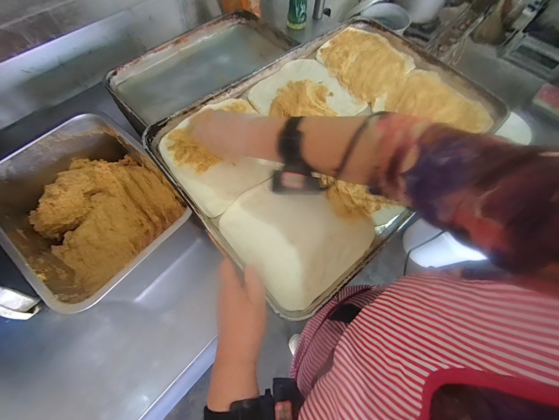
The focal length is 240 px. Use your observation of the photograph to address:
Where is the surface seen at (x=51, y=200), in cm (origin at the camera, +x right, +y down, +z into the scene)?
(-43.1, -1.8, 45.7)

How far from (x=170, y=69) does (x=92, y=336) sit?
0.59 meters

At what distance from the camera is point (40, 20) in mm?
404

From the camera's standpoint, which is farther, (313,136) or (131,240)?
(131,240)

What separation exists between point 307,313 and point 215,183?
0.24 meters

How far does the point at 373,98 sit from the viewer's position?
0.49m

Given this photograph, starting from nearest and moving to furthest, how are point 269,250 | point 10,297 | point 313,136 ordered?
1. point 313,136
2. point 269,250
3. point 10,297

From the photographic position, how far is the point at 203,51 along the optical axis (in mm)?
578

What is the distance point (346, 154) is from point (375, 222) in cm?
15.0

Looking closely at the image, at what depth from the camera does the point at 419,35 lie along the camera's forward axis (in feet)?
4.64

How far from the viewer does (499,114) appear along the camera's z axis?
19.19 inches

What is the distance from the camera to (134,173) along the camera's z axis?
1.711 feet

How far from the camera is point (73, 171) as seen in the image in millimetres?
496

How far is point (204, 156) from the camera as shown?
41.6cm

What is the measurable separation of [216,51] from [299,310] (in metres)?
0.60

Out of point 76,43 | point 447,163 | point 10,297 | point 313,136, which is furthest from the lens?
point 76,43

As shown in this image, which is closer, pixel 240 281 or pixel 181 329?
pixel 240 281

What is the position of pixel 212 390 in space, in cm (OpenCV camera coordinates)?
(-7.5, 20.0, 26.9)

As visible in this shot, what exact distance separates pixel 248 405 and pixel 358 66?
2.064ft

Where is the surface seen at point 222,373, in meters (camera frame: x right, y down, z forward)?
(-0.064, 0.182, 0.269)

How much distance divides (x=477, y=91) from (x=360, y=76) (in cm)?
24.4

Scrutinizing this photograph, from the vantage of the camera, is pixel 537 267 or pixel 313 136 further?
pixel 313 136

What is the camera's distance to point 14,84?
63.2 cm
